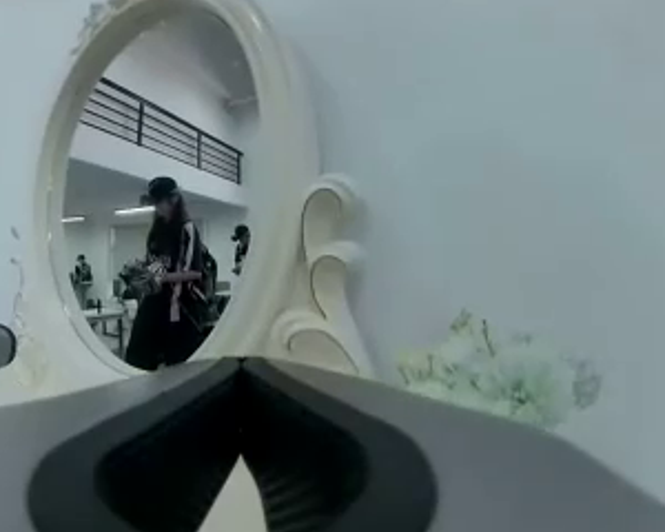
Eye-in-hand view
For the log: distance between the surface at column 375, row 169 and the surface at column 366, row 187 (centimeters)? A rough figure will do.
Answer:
Around 2 centimeters, point to point.
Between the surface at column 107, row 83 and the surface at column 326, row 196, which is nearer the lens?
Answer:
The nearer one is the surface at column 326, row 196.
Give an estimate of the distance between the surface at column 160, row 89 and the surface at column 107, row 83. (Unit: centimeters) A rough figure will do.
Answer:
That's roughly 14 centimeters.
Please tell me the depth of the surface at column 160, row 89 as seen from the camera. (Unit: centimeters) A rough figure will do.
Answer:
The depth is 40 centimeters.
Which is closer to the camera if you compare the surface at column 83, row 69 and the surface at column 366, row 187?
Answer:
Closer: the surface at column 366, row 187
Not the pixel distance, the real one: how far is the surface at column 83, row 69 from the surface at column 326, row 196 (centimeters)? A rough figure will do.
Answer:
Just about 52 centimeters.
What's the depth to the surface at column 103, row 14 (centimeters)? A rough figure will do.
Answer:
That's 37 centimeters.
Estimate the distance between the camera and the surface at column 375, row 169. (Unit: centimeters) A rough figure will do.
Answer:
Approximately 33 centimeters.
